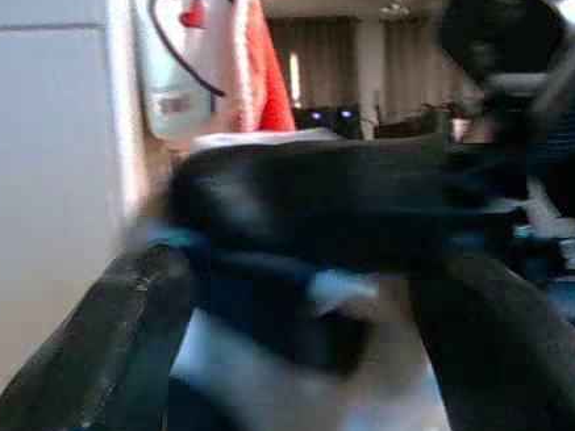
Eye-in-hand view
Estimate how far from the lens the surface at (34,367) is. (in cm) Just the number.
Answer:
6.5
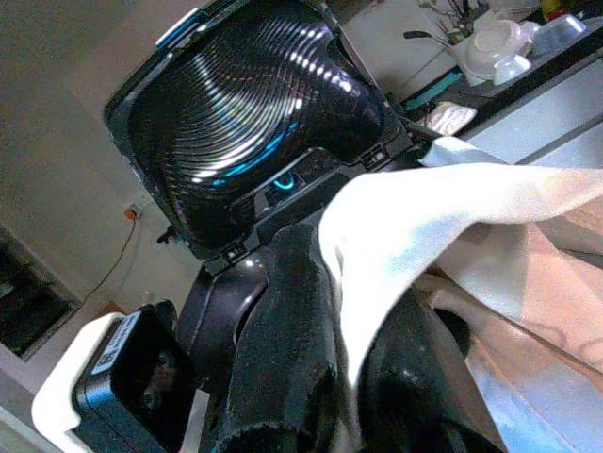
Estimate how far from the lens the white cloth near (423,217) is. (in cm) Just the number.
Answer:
6.5
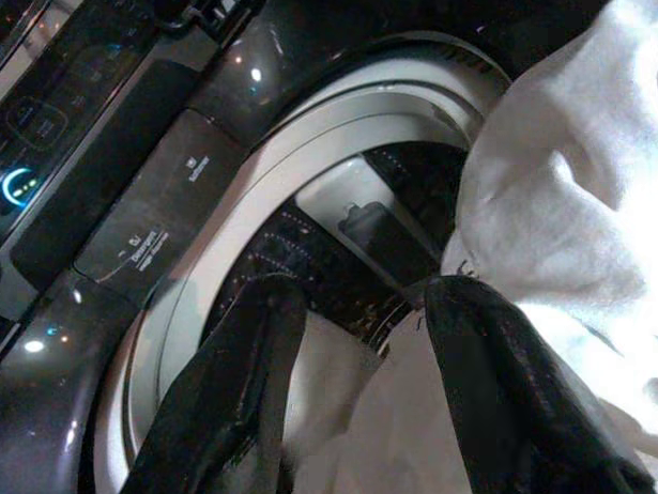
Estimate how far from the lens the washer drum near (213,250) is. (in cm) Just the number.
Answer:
43.5
